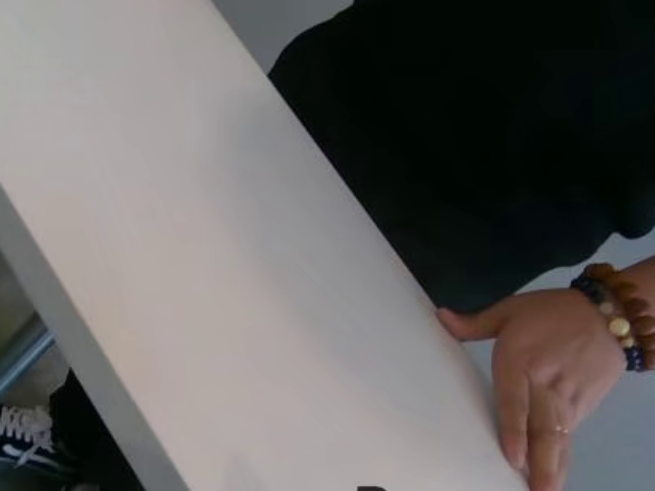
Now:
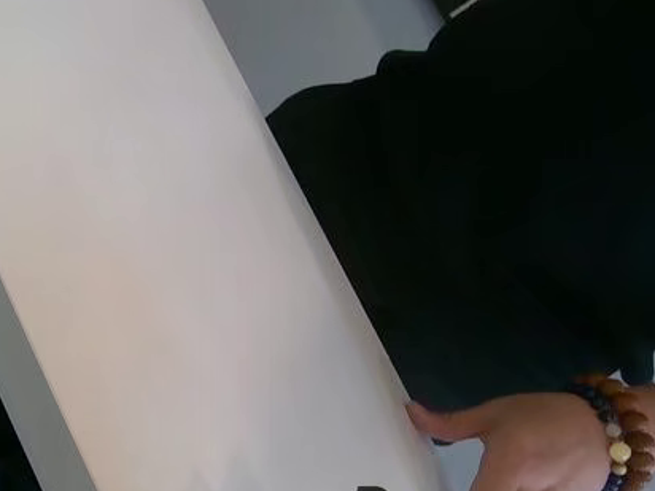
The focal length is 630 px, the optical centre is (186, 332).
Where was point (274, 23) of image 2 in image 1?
out of view
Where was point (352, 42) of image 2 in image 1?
out of view
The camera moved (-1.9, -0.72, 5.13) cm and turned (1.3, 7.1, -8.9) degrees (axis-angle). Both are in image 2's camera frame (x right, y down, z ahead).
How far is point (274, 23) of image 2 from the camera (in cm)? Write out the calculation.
Match in image 1: out of view, so can't triangulate
Estimated depth ≈ 141.0 cm
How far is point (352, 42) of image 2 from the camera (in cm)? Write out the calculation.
Match in image 1: out of view, so can't triangulate
Estimated depth ≈ 133.0 cm
